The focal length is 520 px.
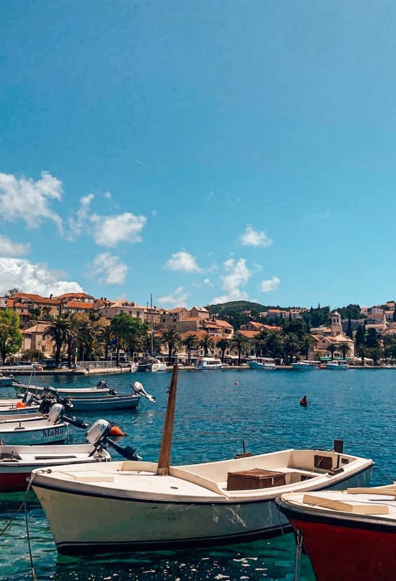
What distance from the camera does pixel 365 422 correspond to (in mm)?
42656

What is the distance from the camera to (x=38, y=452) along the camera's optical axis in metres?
19.1

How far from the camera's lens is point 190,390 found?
71.8 meters

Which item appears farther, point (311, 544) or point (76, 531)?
point (76, 531)

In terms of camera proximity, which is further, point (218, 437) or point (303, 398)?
point (303, 398)

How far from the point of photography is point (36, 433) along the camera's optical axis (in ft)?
76.6

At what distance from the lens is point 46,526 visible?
14.7 metres

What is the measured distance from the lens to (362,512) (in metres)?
9.59

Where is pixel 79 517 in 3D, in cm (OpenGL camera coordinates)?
(-265, -507, -1154)

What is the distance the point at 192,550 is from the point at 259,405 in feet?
140

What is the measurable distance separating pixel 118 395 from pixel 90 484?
39.2 metres

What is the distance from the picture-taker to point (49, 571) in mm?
11680

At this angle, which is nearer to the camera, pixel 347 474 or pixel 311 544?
pixel 311 544

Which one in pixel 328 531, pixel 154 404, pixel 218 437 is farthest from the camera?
pixel 154 404

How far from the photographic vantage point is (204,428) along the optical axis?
36156 mm

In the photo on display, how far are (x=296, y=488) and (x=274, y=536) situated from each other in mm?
1524

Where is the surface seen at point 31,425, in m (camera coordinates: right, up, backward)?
(-7.99, -6.50, -24.84)

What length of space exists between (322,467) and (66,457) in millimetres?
8788

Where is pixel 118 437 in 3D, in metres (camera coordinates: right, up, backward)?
(-4.86, -9.00, -31.61)

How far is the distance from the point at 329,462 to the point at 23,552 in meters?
9.30

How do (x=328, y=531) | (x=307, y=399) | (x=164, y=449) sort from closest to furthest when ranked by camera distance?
(x=328, y=531), (x=164, y=449), (x=307, y=399)

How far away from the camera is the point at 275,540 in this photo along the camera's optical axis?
43.8ft

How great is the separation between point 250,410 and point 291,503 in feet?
131
